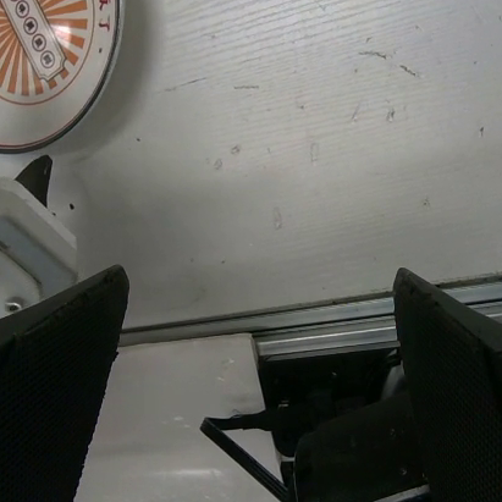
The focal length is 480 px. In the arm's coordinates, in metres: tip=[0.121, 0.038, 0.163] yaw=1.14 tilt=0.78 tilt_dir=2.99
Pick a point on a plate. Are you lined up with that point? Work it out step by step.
Plate: at (22, 4)
Where the gripper would land, going straight down: (334, 218)
Gap right in the image: about -0.214 m
Gap up in the image: about 0.138 m
Image right, in the arm's axes = (cos(yaw), sin(yaw)) = (cos(1.14), sin(1.14)) = (0.418, 0.909)
Image up, in the arm's axes = (-sin(yaw), cos(yaw)) = (-0.909, 0.418)
Move = gap right * image right + gap up * image up = -0.214 * (0.418, 0.909) + 0.138 * (-0.909, 0.418) = (-0.215, -0.137) m
Target = tip + move = (0.121, 0.038) + (-0.215, -0.137) = (-0.094, -0.099) m
Distance to move = sqrt((-0.215)^2 + (-0.137)^2) = 0.255 m
Lined up (within 0.02 m)? 0.255 >= 0.02, so no
